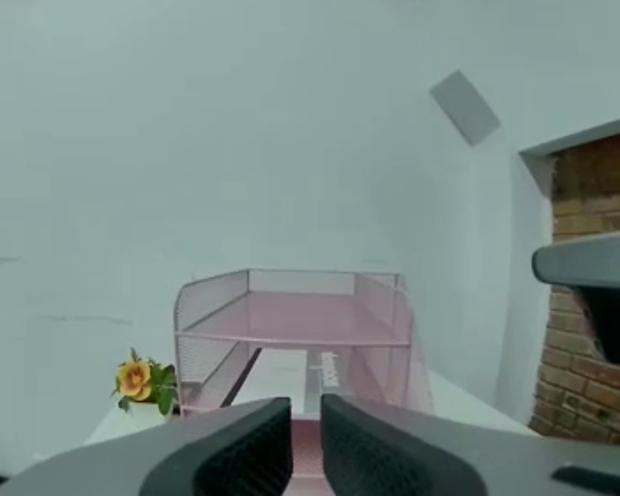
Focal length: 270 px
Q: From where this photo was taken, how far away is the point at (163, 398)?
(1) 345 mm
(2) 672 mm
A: 1
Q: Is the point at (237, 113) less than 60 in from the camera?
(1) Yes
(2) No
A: 1
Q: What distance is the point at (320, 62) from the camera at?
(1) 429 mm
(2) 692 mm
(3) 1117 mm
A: 2
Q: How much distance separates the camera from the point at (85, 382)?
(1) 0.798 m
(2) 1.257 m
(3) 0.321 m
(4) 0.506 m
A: 4
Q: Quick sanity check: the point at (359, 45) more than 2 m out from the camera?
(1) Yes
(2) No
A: 2
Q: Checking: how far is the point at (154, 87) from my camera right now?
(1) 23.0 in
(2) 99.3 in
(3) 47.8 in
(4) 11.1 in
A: 1
